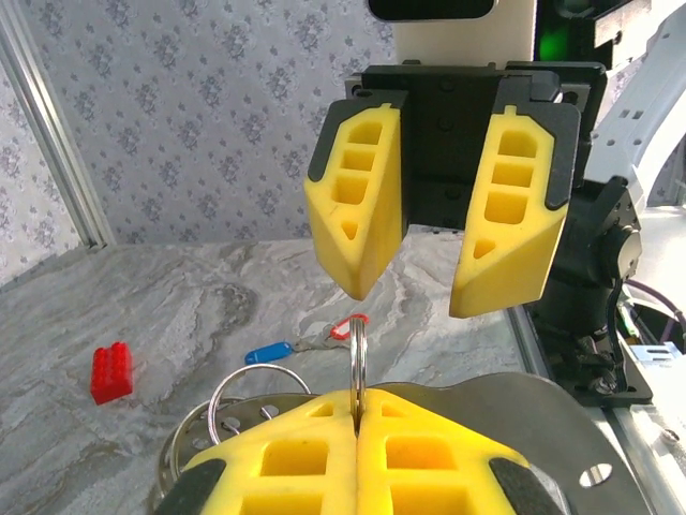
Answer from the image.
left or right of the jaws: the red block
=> left
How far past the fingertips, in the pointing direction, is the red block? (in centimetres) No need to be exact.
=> 23 cm
